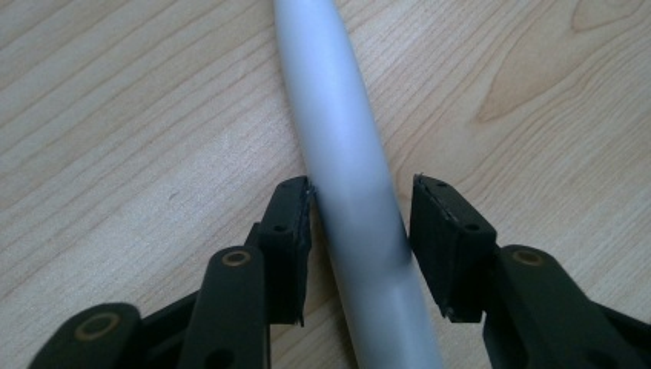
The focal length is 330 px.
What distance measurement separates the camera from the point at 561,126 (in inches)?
5.04

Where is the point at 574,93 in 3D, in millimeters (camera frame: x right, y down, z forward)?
(98, -36, 130)

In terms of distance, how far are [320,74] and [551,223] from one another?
102 millimetres

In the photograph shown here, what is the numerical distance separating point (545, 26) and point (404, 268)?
0.380 ft

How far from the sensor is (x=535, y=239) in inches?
4.86

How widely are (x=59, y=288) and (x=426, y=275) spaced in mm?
113

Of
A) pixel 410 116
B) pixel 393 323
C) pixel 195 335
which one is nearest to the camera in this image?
pixel 195 335

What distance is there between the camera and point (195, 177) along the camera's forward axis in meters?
0.112

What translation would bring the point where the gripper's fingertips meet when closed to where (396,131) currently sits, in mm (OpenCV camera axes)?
(16, -27, 7)

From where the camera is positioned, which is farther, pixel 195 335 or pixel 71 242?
pixel 71 242

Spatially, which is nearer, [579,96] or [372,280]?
[372,280]

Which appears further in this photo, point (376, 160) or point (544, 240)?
point (544, 240)

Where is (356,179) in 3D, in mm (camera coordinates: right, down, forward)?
(9, -2, 97)

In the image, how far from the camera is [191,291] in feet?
0.360

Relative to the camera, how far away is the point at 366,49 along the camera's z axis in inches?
4.79

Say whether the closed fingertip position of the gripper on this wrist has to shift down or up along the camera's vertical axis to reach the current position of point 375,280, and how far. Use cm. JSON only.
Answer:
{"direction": "down", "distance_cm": 2.0}

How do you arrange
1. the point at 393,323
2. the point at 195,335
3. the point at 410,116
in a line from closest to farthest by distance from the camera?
1. the point at 195,335
2. the point at 393,323
3. the point at 410,116

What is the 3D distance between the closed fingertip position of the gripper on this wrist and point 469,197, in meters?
0.044

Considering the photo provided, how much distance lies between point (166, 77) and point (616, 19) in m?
0.176

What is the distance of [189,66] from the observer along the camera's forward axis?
0.375ft

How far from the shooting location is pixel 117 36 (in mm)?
112

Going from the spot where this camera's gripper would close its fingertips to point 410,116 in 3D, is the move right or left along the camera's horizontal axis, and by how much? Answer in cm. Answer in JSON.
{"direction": "right", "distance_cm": 2.1}

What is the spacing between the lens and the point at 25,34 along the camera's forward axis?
0.109m

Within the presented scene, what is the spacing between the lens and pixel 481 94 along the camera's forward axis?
0.125 metres

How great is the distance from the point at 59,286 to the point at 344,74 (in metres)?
0.112

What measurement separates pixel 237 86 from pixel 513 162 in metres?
0.105

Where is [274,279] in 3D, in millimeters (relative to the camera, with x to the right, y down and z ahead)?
(-11, 20, 71)
